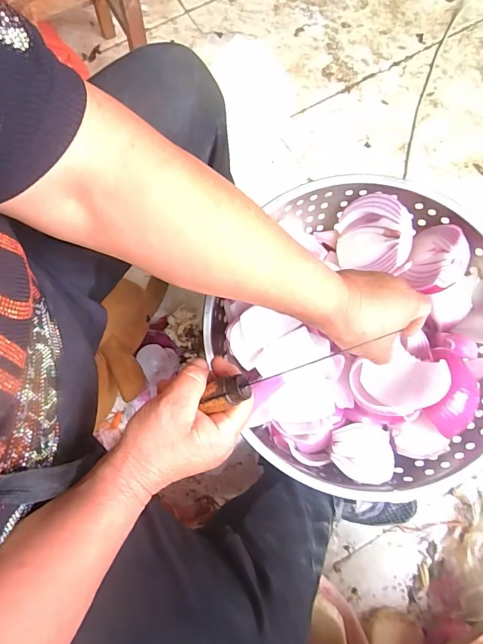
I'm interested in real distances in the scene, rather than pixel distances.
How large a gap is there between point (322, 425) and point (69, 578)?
0.805 feet

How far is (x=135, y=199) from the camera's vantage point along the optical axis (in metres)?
0.213

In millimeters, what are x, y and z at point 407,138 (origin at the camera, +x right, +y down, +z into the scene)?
(364, -415, 905)

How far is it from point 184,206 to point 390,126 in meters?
0.863

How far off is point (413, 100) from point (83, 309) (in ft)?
3.048

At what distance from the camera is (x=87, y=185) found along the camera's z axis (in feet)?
0.659

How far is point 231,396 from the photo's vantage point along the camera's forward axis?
0.964 ft

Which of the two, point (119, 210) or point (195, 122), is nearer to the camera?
point (119, 210)

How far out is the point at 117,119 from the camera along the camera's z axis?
0.200 metres

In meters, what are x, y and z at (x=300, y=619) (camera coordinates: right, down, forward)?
(0.046, 0.246, 0.329)

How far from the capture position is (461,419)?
419 millimetres

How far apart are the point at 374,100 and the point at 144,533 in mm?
1002

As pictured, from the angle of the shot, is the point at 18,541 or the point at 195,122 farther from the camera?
the point at 195,122

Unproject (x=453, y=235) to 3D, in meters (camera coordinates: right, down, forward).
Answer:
(0.221, -0.092, 0.433)

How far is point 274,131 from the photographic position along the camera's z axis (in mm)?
856

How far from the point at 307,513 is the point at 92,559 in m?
0.310

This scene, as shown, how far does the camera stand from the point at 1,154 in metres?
0.159

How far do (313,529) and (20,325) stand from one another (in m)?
0.424

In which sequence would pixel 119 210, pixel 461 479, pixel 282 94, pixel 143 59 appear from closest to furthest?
1. pixel 119 210
2. pixel 143 59
3. pixel 461 479
4. pixel 282 94

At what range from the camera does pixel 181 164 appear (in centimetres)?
22.3

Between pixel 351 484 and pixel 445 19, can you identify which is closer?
pixel 351 484

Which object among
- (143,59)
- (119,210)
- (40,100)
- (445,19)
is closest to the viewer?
(40,100)

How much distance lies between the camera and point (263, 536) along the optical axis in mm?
390
